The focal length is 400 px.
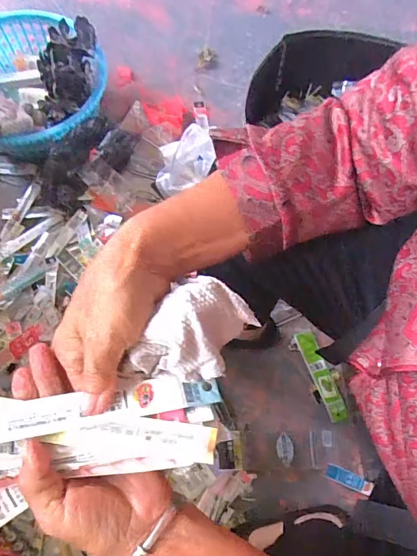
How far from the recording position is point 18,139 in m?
0.821

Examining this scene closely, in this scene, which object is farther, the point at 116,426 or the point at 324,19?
the point at 324,19

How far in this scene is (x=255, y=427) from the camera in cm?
67.6

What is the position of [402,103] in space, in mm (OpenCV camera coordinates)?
(119, -104, 257)

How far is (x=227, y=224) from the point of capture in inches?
11.45

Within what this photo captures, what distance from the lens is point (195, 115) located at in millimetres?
945

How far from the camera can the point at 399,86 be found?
25.5cm

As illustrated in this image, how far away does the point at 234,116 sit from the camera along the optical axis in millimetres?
973

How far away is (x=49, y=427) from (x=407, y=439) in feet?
0.735

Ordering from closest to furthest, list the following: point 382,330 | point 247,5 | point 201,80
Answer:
1. point 382,330
2. point 201,80
3. point 247,5

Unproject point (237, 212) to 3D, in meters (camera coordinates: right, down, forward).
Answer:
(0.021, -0.043, 0.289)

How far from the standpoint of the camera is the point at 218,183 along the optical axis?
286 mm

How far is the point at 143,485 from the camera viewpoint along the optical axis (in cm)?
25.1

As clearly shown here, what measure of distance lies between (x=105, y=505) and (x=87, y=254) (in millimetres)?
585

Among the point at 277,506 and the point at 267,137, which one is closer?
the point at 267,137

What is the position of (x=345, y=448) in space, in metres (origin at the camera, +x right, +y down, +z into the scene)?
(0.240, 0.300, 0.659)

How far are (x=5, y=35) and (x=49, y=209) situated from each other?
1.283ft

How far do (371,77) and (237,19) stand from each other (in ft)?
2.988

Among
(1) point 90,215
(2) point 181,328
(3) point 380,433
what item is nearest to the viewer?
(2) point 181,328

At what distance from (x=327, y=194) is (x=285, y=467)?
526mm

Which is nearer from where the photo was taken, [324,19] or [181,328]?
[181,328]

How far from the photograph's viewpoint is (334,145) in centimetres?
29.8

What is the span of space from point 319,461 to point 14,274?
0.653 metres
